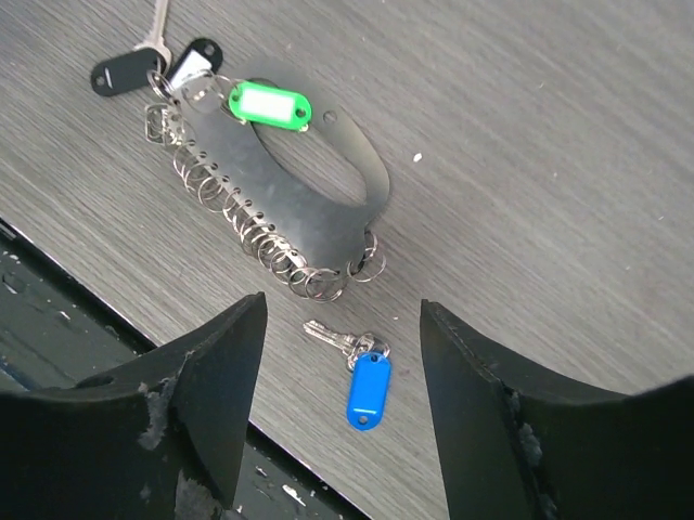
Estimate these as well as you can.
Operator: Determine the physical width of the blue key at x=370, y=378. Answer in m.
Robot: 0.021 metres
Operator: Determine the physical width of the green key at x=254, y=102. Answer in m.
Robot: 0.022 metres
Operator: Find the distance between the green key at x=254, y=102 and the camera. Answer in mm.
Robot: Looks like 248 millimetres.
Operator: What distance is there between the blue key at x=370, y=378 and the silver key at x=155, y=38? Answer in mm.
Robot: The distance is about 243 millimetres.
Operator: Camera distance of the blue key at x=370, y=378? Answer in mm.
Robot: I'd say 251 millimetres.
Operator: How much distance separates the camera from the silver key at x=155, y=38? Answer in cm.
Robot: 25.6 centimetres or so.
